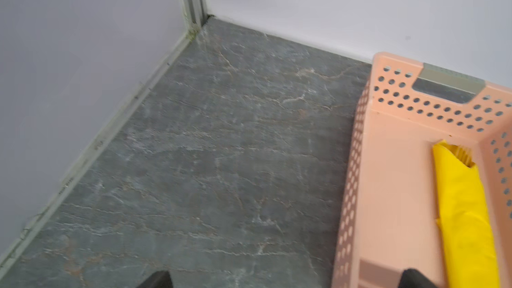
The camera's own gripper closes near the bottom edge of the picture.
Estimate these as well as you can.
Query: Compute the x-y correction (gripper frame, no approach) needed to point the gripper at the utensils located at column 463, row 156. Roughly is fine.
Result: The gripper should go 0.25 m to the right and 0.05 m down.
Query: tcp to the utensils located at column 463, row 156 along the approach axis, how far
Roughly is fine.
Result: Something like 0.21 m.
